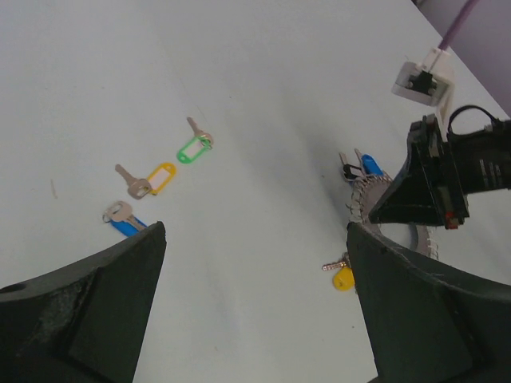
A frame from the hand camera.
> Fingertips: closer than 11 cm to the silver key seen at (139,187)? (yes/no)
no
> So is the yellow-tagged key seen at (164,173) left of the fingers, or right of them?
left
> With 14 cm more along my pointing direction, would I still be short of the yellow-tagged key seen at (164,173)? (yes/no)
yes
